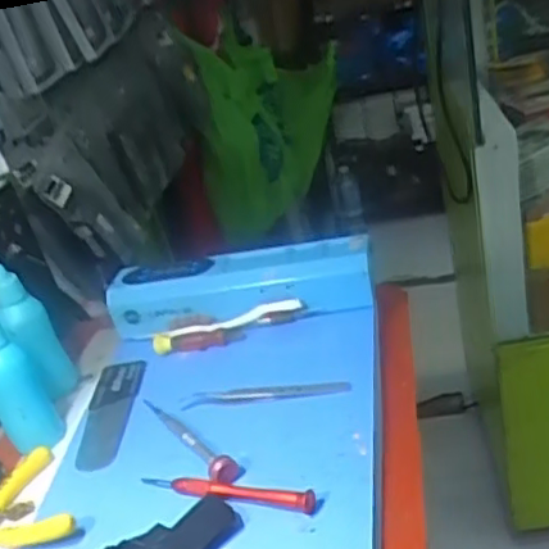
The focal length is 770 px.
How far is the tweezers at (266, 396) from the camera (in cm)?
52.5
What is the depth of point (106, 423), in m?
0.543
